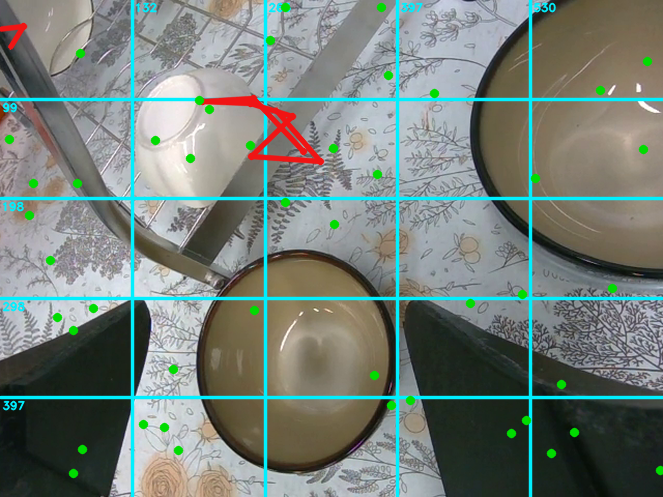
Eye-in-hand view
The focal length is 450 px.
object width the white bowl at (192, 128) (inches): 3.0
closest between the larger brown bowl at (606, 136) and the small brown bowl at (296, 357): larger brown bowl
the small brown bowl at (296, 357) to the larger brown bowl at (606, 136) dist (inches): 7.9
